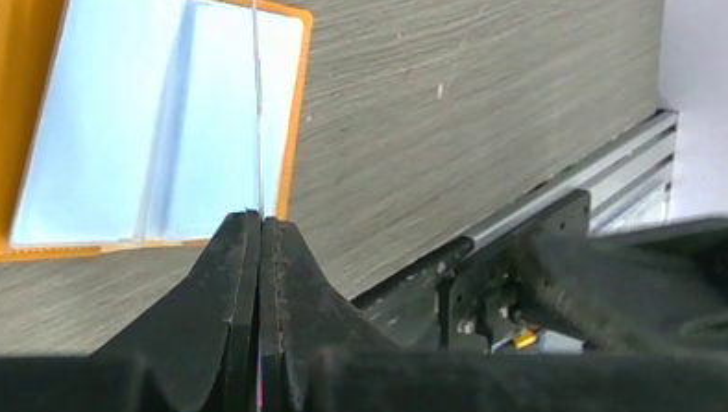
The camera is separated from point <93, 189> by 26 cm.
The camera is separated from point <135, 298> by 31 cm.
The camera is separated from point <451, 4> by 45 cm.
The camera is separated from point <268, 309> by 10 cm.
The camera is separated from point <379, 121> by 42 cm.
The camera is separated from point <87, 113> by 25 cm.
